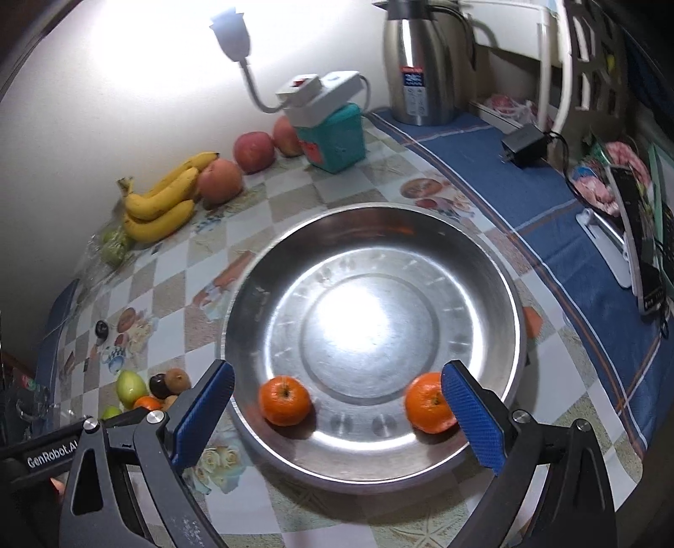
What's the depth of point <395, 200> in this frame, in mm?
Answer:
281mm.
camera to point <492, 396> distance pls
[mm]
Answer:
75mm.
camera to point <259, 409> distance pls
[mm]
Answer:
173mm.
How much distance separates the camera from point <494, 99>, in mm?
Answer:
385mm.
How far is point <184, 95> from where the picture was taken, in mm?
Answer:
314mm.
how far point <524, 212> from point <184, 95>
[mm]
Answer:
574mm.
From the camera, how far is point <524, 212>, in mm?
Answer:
233mm.
